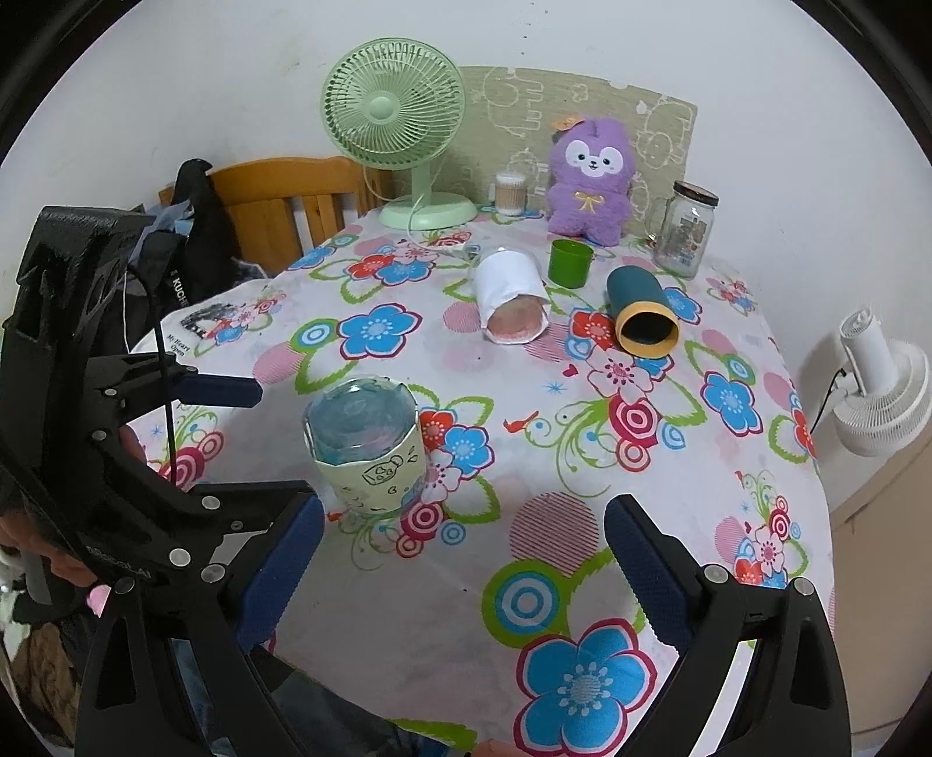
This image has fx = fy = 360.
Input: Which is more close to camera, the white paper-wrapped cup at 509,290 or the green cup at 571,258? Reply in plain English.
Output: From the camera's viewpoint, the closer of the white paper-wrapped cup at 509,290 and the green cup at 571,258 is the white paper-wrapped cup.
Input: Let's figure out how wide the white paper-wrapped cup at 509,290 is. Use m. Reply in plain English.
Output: The real width of the white paper-wrapped cup at 509,290 is roughly 0.061 m.
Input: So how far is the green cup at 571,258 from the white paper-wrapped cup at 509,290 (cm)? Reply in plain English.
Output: As the crow flies, the green cup at 571,258 to the white paper-wrapped cup at 509,290 is 14.3 cm.
